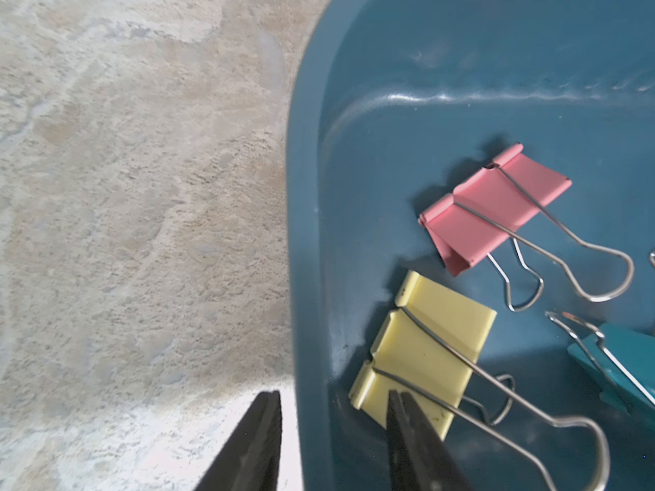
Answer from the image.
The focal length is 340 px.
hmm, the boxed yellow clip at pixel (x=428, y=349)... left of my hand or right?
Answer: Right.
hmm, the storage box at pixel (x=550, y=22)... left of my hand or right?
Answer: Right.
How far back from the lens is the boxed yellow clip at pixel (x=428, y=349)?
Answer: 116 millimetres.
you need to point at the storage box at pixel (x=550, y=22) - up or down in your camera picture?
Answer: Up.
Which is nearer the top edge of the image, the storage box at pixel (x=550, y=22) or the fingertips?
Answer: The storage box at pixel (x=550, y=22).
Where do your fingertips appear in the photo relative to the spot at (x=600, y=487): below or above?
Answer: Above.
